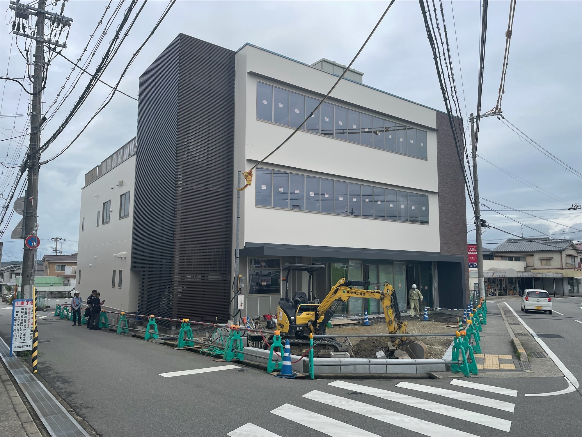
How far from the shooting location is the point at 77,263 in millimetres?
33469

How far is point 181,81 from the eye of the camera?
58.6 ft

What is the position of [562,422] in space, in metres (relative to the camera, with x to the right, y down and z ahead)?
(4.13, 3.10, 6.25)

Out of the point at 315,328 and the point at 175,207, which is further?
the point at 175,207

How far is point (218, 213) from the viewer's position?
18219 millimetres

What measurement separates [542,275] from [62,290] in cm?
6143

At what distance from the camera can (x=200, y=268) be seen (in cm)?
1739

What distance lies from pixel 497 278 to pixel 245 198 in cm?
4758

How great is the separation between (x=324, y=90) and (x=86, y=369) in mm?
16088

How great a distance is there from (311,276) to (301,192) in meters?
6.16

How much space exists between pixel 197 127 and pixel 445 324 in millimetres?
15428

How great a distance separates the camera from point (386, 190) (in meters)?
23.3

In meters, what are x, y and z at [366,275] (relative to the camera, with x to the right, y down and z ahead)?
(4.24, 3.20, 23.08)

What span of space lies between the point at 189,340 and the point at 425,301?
17.9m

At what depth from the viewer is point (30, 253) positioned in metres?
13.8

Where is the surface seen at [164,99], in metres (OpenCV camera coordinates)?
(-5.95, -5.60, 19.30)

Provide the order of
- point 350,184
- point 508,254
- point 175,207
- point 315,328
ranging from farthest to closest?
1. point 508,254
2. point 350,184
3. point 175,207
4. point 315,328

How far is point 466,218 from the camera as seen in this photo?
27656mm

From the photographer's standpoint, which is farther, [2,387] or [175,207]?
[175,207]

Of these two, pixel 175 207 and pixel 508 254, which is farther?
pixel 508 254

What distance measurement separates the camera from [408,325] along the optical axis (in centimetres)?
2058

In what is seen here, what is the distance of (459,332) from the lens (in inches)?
384

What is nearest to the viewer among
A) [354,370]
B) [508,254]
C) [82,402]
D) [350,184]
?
[82,402]
